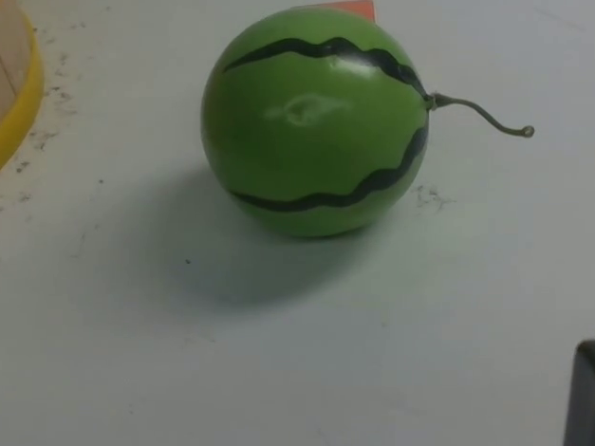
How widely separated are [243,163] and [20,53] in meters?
0.150

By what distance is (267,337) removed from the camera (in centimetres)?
27.4

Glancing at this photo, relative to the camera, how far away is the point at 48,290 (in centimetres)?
29.9

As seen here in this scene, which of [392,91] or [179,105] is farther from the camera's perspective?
[179,105]

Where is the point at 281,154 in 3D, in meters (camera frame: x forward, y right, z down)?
(0.256, -0.005, -0.021)

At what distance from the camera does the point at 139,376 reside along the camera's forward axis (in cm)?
26.9

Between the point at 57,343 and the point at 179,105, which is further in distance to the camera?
the point at 179,105

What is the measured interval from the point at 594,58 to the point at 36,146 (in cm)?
23.6

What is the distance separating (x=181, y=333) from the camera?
27.9cm

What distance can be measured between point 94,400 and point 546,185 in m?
0.171

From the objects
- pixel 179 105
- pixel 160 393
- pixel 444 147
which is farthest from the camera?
pixel 179 105

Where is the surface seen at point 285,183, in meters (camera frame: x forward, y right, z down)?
(0.260, -0.004, -0.012)

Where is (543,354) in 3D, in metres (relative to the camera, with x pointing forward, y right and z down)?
(0.258, 0.073, 0.039)

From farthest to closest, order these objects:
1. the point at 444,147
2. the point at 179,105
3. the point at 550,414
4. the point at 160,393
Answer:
1. the point at 179,105
2. the point at 444,147
3. the point at 160,393
4. the point at 550,414

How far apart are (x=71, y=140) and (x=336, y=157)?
0.487ft

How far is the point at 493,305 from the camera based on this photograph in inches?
10.75

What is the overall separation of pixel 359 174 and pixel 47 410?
11.9 centimetres

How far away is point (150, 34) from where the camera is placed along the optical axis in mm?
411

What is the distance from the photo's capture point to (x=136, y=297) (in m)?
0.292

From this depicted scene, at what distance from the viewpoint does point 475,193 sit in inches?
12.19

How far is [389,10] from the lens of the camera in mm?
403

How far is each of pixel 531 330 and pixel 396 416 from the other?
51 millimetres

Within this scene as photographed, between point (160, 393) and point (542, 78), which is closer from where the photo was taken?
point (160, 393)
